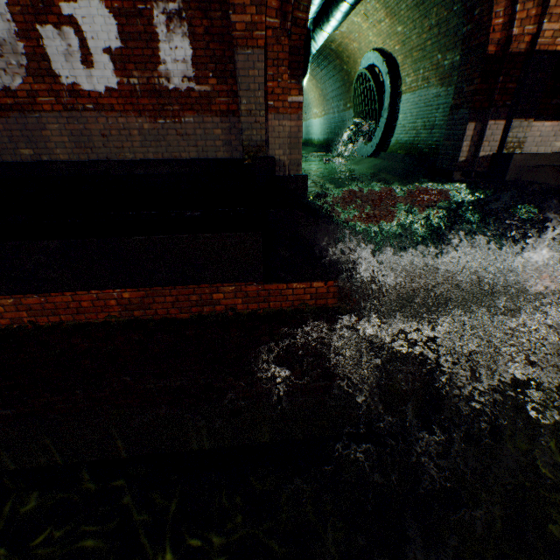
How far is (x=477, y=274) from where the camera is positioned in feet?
14.5

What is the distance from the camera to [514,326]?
4.74 meters

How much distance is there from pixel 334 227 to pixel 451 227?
2427 mm

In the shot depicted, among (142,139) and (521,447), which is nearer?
(142,139)

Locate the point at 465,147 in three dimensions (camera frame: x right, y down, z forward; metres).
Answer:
(3.69, -2.63, 5.56)

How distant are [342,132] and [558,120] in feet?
33.8

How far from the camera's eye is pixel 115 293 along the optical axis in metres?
3.71

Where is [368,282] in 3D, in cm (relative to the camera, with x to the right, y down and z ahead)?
(128, 3, 404)

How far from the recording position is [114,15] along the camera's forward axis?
4.13 meters

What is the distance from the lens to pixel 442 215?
5004mm

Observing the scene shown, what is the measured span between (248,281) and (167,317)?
1285mm

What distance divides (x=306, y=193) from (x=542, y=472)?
7057 millimetres

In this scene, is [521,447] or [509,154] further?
[521,447]

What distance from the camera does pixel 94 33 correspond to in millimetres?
4199

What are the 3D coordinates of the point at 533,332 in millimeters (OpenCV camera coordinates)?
(4382, 901, 4844)

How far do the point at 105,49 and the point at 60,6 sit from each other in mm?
678

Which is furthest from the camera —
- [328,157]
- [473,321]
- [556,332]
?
[328,157]

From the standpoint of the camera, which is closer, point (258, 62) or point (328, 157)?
point (258, 62)

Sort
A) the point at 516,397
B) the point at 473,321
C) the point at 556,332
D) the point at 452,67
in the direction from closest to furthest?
the point at 473,321 → the point at 556,332 → the point at 516,397 → the point at 452,67

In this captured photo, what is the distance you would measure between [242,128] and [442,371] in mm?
5759

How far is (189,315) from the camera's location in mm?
3984

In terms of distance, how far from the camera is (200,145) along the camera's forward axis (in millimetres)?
5016

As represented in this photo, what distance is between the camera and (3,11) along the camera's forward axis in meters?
4.00
